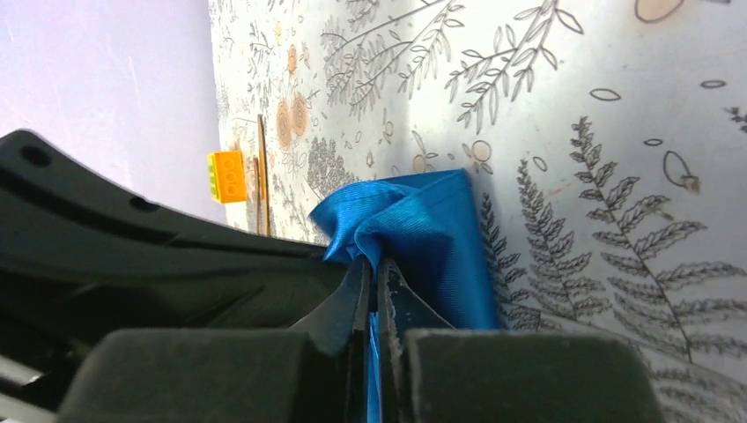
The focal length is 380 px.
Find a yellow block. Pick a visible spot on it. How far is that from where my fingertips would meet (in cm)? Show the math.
Where the fingertips would meet: pixel (375, 262), depth ≈ 14.9 cm
Yellow block: pixel (224, 160), depth ≈ 46.9 cm
Ahead = object depth − fingertip depth = 46.9 − 14.9 = 32.0 cm
Right of the fingertips ≈ -18.8 cm
Down from the fingertips ≈ -8.6 cm
Distance = √(ahead² + right² + down²) = √(32.0² + (-18.8)² + (-8.6)²) = 38.1 cm
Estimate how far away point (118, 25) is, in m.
0.558
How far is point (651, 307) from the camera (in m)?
0.082
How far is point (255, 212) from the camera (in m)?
0.442
